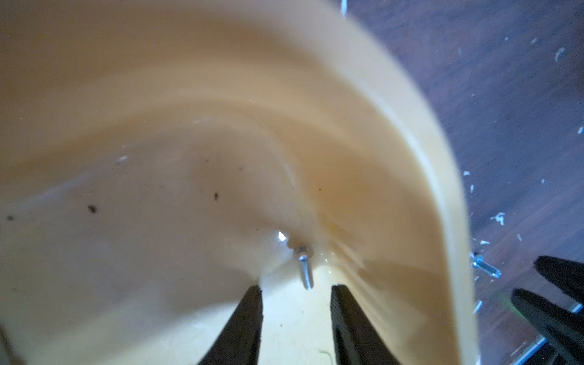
How far to the side of the end effector does the screw located at x=479, y=264 lie (cm)? Number only. Count right as positive.
=> 13.7
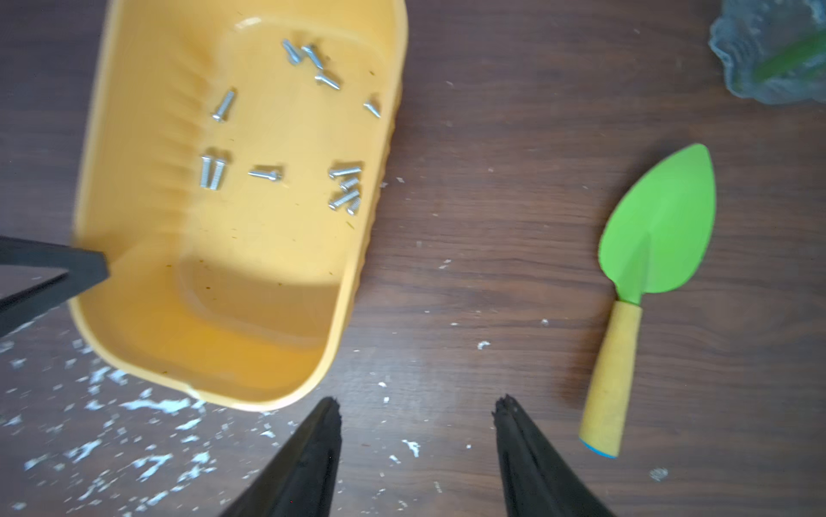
How far to the side of the end effector does the green trowel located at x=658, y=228 lie (cm)? Number only. Use signs: + is right.
=> 18.5
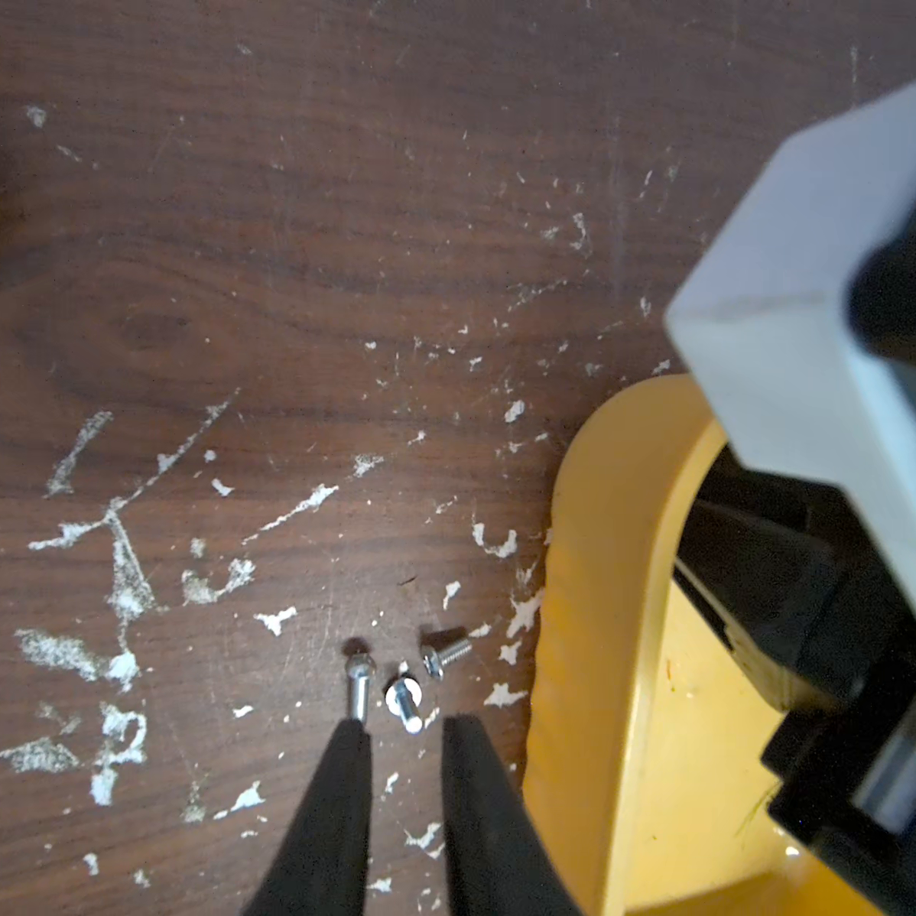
How far to the side of the end effector does the longer screw located at x=360, y=664 lie (cm)? Number only. Use signs: + is right.
=> -1.2
